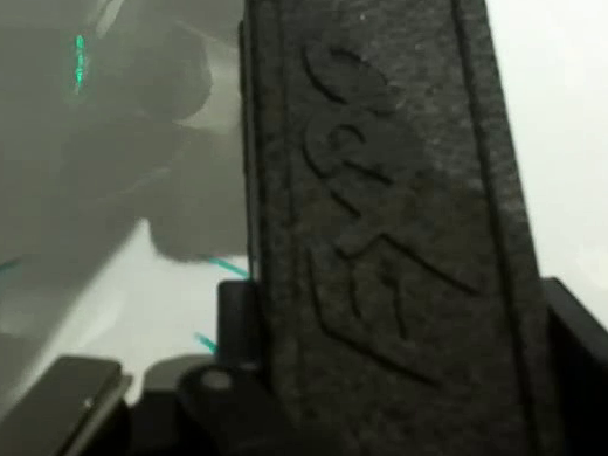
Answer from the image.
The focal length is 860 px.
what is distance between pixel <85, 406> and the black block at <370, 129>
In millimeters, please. around 76 millimeters
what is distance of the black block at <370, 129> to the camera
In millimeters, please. around 159 millimeters
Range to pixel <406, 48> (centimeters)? around 16.9 centimeters
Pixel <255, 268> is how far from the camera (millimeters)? around 152 millimeters
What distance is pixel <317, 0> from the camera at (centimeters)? around 17.1 centimeters
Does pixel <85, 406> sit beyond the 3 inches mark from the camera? yep
